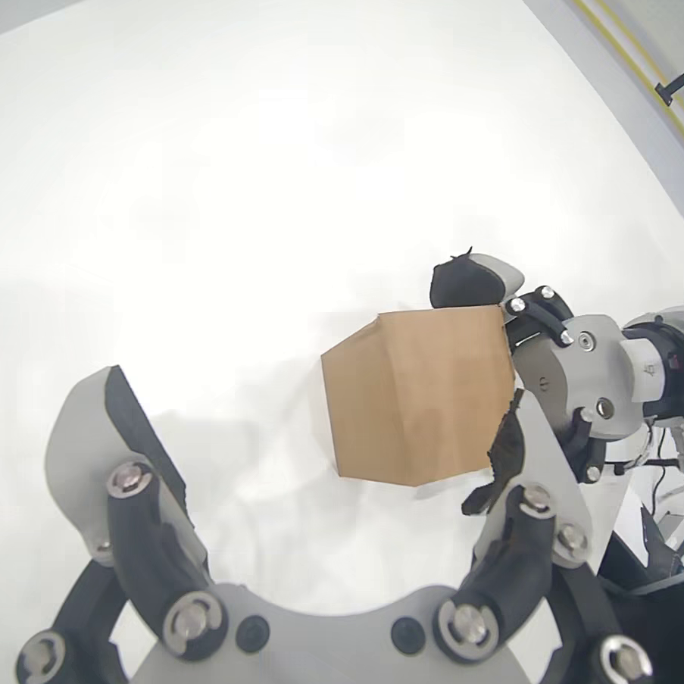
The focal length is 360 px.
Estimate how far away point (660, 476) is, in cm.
128.7
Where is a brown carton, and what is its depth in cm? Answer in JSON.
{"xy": [418, 388], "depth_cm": 16.5}
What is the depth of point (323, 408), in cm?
23.6
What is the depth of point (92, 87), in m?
0.21
